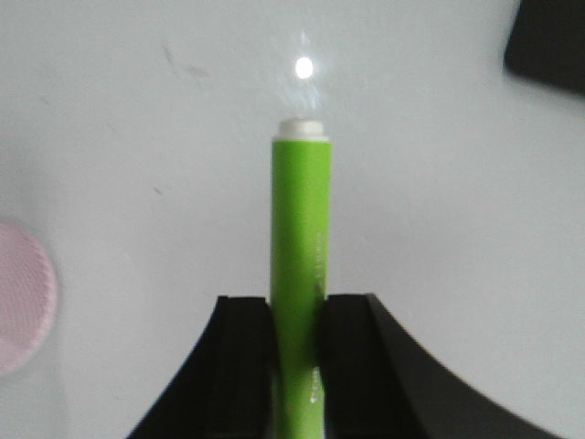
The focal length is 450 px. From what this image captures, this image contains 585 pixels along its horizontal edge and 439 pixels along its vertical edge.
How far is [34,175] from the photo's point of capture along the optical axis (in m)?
0.250

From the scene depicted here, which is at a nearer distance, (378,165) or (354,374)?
(354,374)

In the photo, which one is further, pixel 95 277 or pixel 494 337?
pixel 95 277

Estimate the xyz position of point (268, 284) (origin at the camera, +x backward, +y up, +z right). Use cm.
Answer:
(-22.6, -3.8, -1.1)

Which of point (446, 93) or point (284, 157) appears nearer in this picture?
point (284, 157)

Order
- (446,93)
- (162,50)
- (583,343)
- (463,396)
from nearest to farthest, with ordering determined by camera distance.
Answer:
(463,396) < (583,343) < (446,93) < (162,50)

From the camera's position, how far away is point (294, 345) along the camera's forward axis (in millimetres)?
107

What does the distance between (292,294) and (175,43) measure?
0.198 m

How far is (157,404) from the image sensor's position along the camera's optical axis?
0.252 ft

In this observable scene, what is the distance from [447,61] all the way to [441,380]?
0.196 m

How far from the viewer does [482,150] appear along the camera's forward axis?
8.87 inches

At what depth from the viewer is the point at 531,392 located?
20.4cm

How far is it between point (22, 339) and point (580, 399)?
10.40 inches

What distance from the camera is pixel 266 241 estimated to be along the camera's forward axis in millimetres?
230

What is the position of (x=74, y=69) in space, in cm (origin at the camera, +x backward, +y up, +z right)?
(-25.9, 7.9, -12.3)

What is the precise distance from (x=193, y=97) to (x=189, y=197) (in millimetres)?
56

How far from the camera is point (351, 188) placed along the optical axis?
23.0 centimetres

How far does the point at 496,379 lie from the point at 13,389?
236mm

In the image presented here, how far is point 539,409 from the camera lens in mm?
202

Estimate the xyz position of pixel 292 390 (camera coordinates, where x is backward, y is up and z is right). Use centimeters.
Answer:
(-10.9, -4.4, 0.1)

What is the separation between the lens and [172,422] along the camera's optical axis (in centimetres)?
7.3

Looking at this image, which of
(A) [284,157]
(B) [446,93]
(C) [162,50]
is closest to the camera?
(A) [284,157]

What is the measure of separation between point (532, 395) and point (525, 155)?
0.365ft
